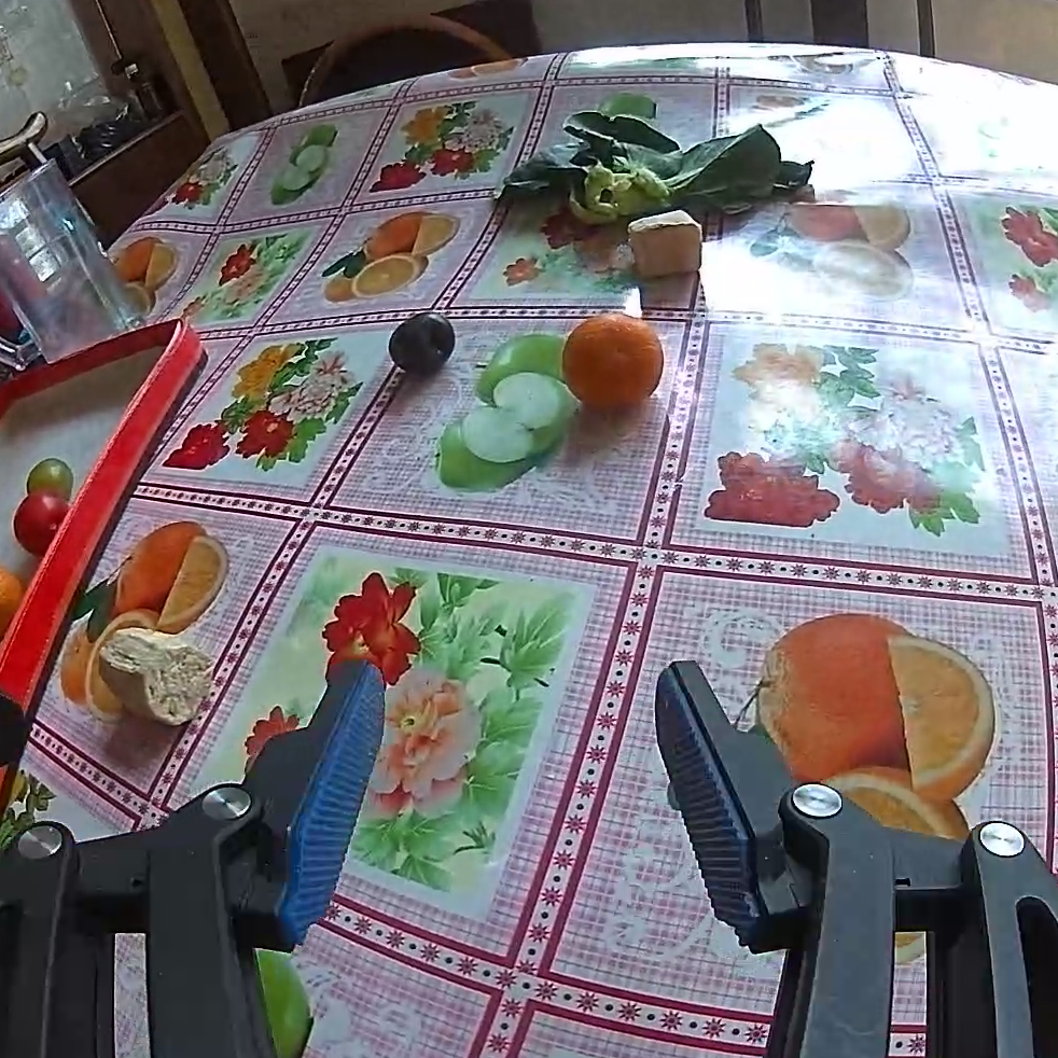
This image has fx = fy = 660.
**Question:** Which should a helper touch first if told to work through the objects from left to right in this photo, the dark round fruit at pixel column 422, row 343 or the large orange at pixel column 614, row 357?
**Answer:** the dark round fruit

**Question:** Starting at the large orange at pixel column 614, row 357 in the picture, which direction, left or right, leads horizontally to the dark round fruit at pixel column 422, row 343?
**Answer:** left

